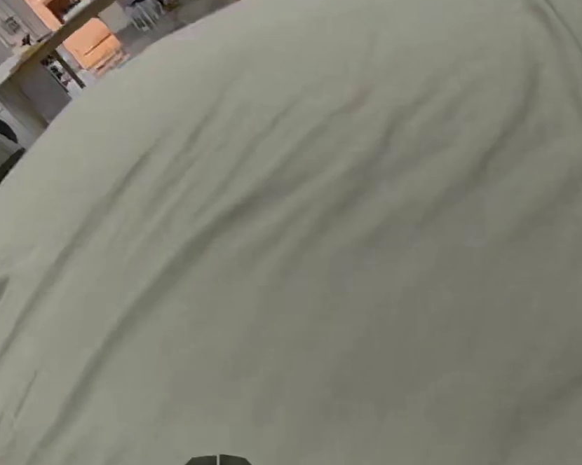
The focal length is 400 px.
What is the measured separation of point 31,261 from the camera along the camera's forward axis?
41.7 centimetres

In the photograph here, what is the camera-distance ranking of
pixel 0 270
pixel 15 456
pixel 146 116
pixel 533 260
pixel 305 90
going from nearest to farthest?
pixel 533 260, pixel 15 456, pixel 305 90, pixel 0 270, pixel 146 116

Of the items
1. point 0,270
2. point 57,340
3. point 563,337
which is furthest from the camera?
point 0,270

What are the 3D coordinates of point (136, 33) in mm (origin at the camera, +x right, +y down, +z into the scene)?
(-2524, -3604, 6136)

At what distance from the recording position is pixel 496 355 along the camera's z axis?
148 mm

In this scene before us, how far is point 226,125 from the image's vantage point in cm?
40.7

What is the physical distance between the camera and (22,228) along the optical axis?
1.744 ft

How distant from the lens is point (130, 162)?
0.464 metres

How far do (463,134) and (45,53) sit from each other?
2438mm

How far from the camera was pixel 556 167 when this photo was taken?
7.87 inches

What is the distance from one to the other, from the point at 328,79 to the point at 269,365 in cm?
29.6

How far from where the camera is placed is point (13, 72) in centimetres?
190.4

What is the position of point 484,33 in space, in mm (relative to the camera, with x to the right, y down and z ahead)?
(189, -192, 330)

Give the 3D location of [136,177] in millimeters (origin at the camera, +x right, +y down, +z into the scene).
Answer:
(-170, -65, 421)

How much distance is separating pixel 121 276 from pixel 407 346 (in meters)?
0.228

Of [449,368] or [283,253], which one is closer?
[449,368]

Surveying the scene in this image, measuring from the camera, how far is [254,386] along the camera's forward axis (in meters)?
0.182

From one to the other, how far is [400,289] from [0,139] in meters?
2.285

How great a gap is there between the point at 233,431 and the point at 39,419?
0.545 ft

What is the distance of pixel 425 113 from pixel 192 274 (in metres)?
0.203

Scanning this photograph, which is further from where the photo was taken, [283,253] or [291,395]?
[283,253]

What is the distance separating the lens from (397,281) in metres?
0.192

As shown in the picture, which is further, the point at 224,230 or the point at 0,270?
the point at 0,270
